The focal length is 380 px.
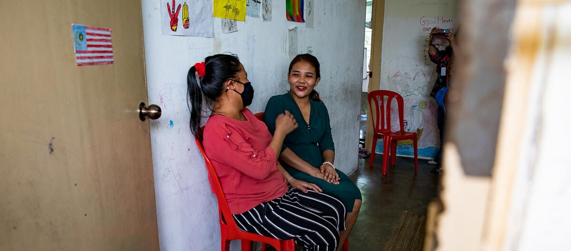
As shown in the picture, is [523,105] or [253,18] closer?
[523,105]

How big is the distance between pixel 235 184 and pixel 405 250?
51.2 inches

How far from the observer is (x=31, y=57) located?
37.5 inches

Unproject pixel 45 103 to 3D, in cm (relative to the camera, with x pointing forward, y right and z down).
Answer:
(100, -63, -6)

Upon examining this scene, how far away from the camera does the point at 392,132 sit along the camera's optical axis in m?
4.32

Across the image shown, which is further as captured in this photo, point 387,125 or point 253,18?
point 387,125

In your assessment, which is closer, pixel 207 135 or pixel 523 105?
pixel 523 105

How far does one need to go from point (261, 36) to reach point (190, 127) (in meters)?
0.77

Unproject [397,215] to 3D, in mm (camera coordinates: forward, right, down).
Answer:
(2986, 872, 705)

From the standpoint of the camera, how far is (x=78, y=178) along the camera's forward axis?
113cm

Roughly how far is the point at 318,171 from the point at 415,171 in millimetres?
2447

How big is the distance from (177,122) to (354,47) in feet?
7.82

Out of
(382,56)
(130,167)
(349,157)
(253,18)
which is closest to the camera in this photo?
(130,167)

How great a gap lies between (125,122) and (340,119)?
2.49 m

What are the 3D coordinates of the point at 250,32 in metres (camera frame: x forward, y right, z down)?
(2.11, -0.19, -0.51)

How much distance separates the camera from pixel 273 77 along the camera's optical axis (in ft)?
7.84

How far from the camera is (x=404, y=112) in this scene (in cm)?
479

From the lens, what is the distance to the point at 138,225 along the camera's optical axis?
1.44m

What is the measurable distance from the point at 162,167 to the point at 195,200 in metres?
0.31

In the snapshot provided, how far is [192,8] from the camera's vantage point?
1.68m

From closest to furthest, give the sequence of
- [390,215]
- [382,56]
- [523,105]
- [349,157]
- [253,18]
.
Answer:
[523,105]
[253,18]
[390,215]
[349,157]
[382,56]

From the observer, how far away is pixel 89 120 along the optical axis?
3.78 ft

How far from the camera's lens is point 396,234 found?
2.62m
